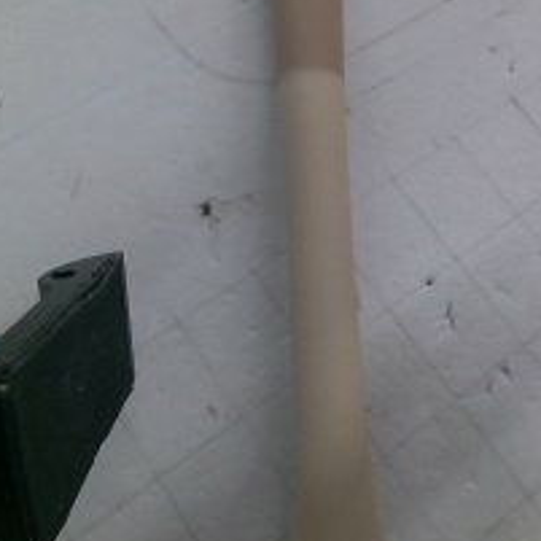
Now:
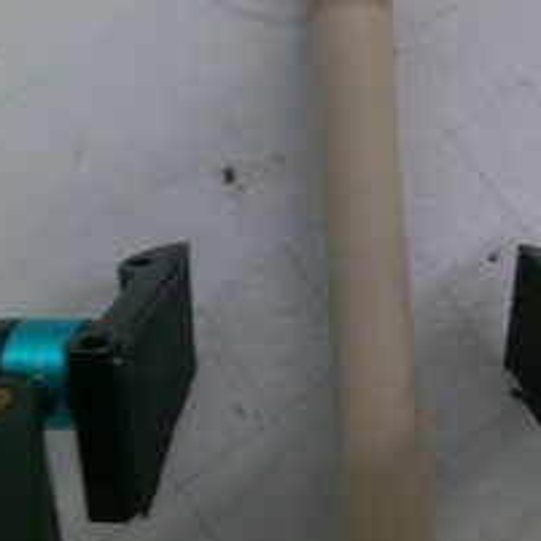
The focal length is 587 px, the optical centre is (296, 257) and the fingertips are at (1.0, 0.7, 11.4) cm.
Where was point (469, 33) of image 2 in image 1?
[409, 97]
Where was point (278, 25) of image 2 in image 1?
[250, 86]
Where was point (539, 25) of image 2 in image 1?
[466, 92]
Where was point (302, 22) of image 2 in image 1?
[270, 84]
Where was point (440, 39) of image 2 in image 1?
[384, 101]
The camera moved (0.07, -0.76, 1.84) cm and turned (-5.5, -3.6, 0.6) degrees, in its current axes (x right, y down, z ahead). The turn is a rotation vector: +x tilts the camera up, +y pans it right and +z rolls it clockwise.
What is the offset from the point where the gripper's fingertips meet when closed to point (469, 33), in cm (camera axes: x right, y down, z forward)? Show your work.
In image 1: (409, 97)
Lens distortion: small
Without the rotation = (409, 97) rotated by (5.5, 3.6, -0.6) degrees = (450, 30)
Shift in x = 450 - 469 = -19 px
Pixels from centre = 450 - 296 = 154 px
Depth = (focal length * move right - pixels from centre * move ahead) / shift = (587 * 0.07 - 154 * 1.84) / (-19) = (41.09 - 283.36) / (-19) = -242.27 / (-19) = 12.8 cm
Right of the camera = (x - centre x) * depth / focal length = (469 - 296) * 12.8 / 587 = 3.8 cm
Down from the camera = (y - centre y) * depth / focal length = (33 - 257) * 12.8 / 587 = -4.9 cm
Offset = (right, down, depth) - fingertips = (3.8, -4.9, 12.8) - (1.0, 0.7, 11.4) = (2.8, -5.6, 1.4) cm
Would closing now pinch that exact spot? no
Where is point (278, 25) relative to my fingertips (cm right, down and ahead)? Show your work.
In image 1: (250, 86)
Lens distortion: small
Without the rotation = (250, 86) rotated by (5.5, 3.6, -0.6) degrees = (284, 24)
Shift in x = 284 - 278 = 6 px, too small to triangulate
Estimated depth ≈ 11.9 cm
Right of the camera = (x - centre x) * depth / focal length = (278 - 296) * 11.9 / 587 = -0.4 cm
Down from the camera = (y - centre y) * depth / focal length = (25 - 257) * 11.9 / 587 = -4.7 cm
Offset = (right, down, depth) - fingertips = (-0.4, -4.7, 11.9) - (1.0, 0.7, 11.4) = (-1.4, -5.4, 0.5) cm
Would closing now pinch that exact spot? no
